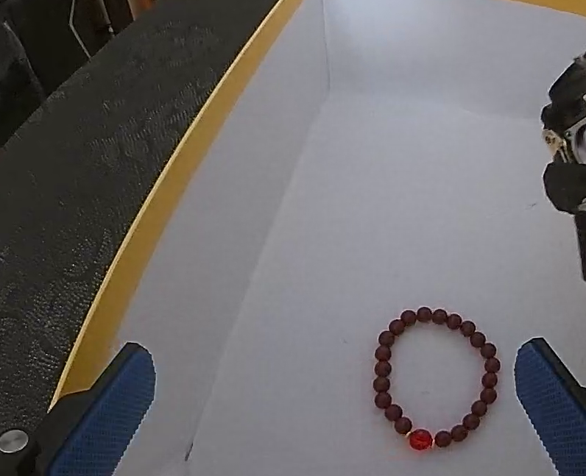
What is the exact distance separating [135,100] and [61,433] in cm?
32.4

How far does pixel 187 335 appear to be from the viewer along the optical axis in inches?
6.88

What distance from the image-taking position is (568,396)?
0.254 feet

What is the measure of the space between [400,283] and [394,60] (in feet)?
0.503

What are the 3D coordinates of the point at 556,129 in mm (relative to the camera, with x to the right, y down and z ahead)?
(103, -42, 152)

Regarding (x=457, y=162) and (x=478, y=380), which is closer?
(x=478, y=380)

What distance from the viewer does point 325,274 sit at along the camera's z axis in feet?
0.767

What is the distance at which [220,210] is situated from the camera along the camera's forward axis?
187mm

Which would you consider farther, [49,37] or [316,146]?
[49,37]

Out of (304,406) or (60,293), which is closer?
(304,406)

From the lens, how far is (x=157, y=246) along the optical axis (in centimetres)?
14.4

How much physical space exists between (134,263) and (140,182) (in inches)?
6.84

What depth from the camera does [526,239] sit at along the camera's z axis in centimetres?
23.0

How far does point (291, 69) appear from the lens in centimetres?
23.5

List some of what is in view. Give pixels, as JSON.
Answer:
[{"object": "dark red bead bracelet", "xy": [436, 381]}]

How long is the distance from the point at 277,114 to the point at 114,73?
9.19 inches

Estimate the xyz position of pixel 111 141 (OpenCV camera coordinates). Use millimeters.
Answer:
(-140, -72, 321)

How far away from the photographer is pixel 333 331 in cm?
21.6
